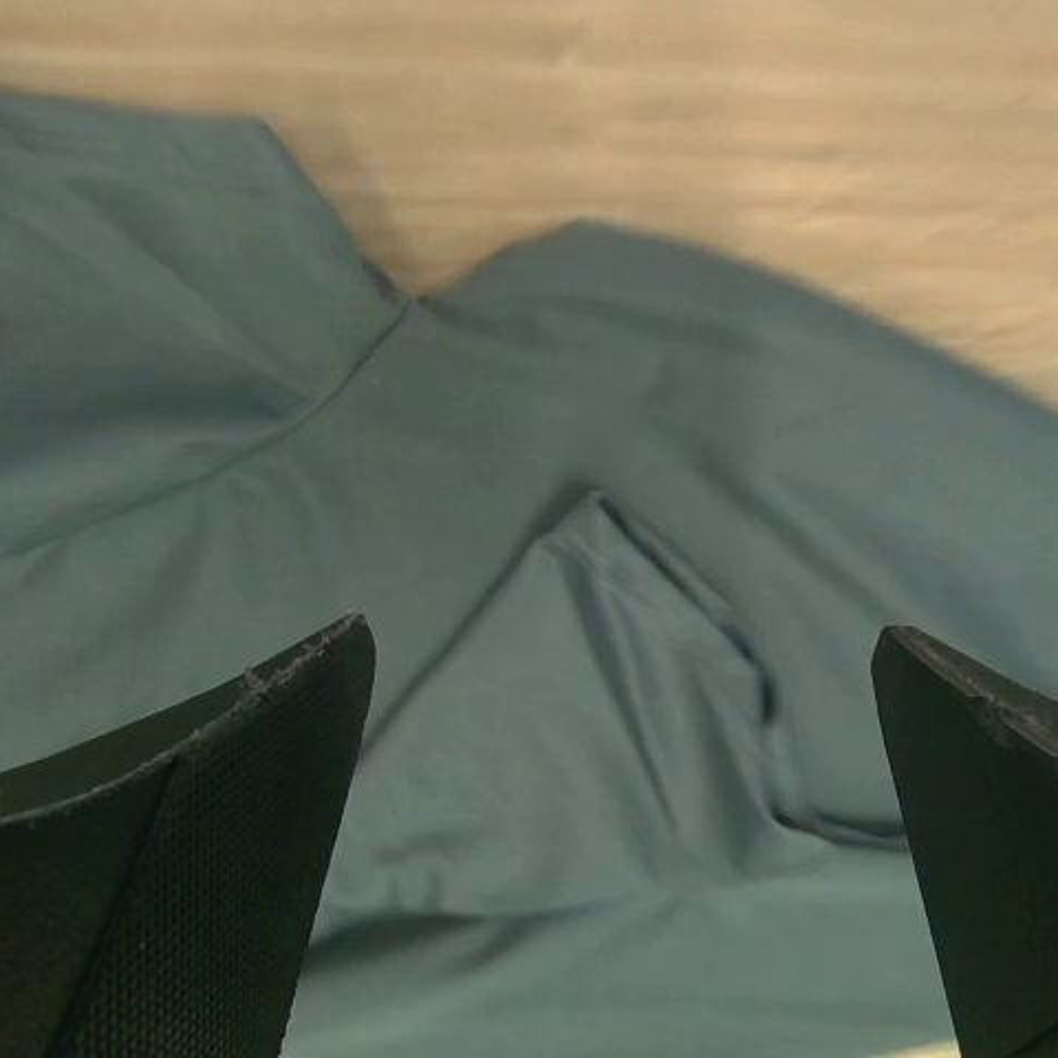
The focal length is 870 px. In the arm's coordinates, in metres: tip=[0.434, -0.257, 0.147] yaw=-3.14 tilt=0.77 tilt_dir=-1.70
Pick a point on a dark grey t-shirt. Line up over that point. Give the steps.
Dark grey t-shirt: pixel (627, 486)
Spot straight below the gripper: (581, 541)
Offset right in the image ~ 0.014 m
Offset up in the image ~ 0.018 m
Image right, in the arm's axes = (cos(yaw), sin(yaw)) = (cos(-3.14), sin(-3.14)) = (-1.000, -0.002)
Image up, in the arm's axes = (-sin(yaw), cos(yaw)) = (0.002, -1.000)
Move = offset right * image right + offset up * image up = 0.014 * (-1.000, -0.002) + 0.018 * (0.002, -1.000) = (-0.014, -0.018) m
Target = tip + move = (0.434, -0.257) + (-0.014, -0.018) = (0.420, -0.275) m
Length of the move = sqrt((-0.014)**2 + (-0.018)**2) = 0.023 m
Lined up before the move (within 0.02 m)? 0.023 >= 0.02, so no
